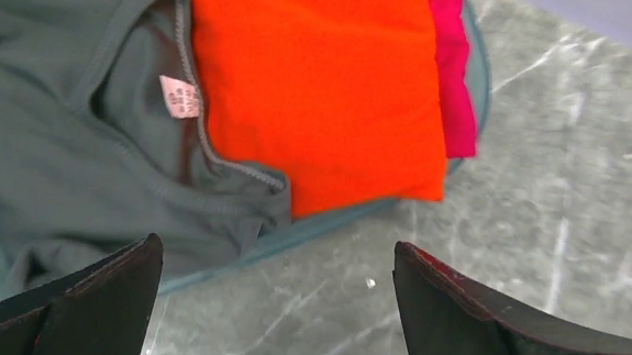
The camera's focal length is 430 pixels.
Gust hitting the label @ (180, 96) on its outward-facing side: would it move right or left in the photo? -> right
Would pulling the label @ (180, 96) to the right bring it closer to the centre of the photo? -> yes
